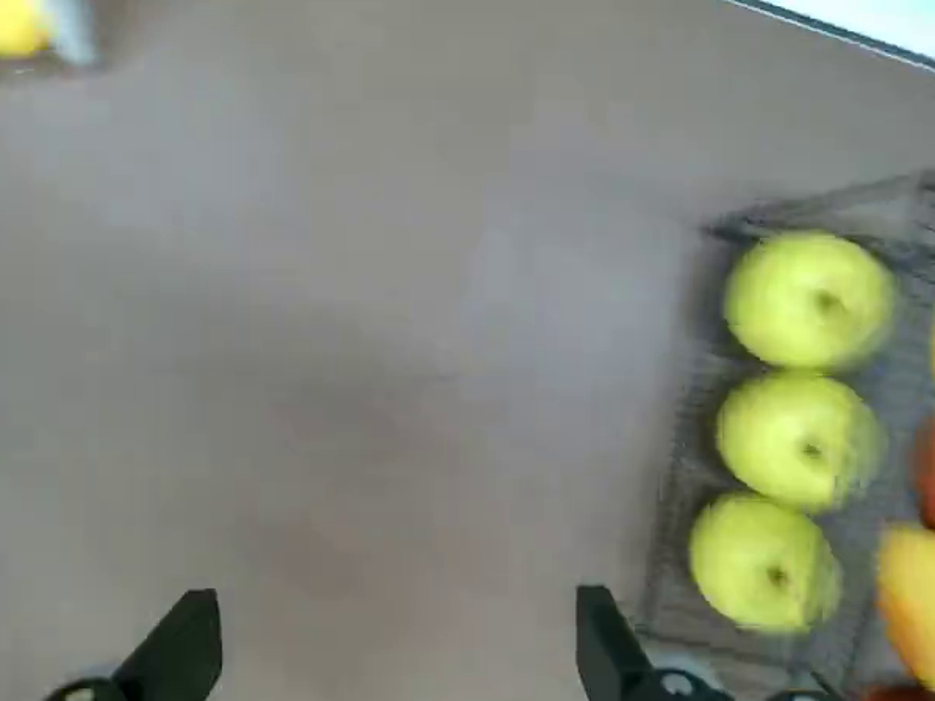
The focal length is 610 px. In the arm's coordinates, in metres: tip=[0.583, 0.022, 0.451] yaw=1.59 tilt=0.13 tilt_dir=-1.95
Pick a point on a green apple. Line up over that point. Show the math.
Green apple: pixel (812, 301)
Going straight down, the gripper lands at: (483, 404)
Offset right in the picture ≈ 0.257 m
Offset up in the picture ≈ 0.090 m
Picture right, in the arm's axes = (cos(yaw), sin(yaw)) = (cos(1.59), sin(1.59)) = (-0.019, 1.000)
Picture up, in the arm's axes = (-sin(yaw), cos(yaw)) = (-1.000, -0.019)
Move = offset right · picture right + offset up · picture up = 0.257 · (-0.019, 1.000) + 0.090 · (-1.000, -0.019) = (-0.095, 0.255) m
New position = tip + move = (0.583, 0.022) + (-0.095, 0.255) = (0.488, 0.277) m
Length of the move = √((-0.095)² + 0.255²) = 0.272 m
Lined up before moving (within 0.02 m)? 0.272 ≥ 0.02, so no
